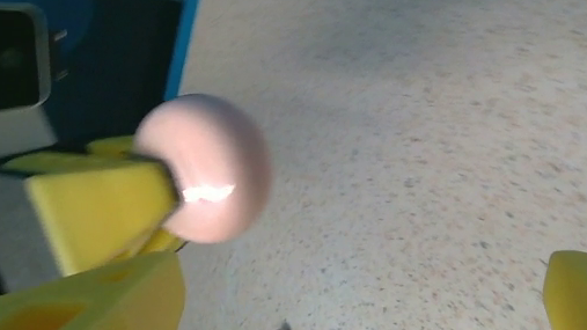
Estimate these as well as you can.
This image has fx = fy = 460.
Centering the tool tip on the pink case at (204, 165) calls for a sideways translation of 4.7 cm to the left.
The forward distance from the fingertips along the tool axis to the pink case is 4.5 cm.
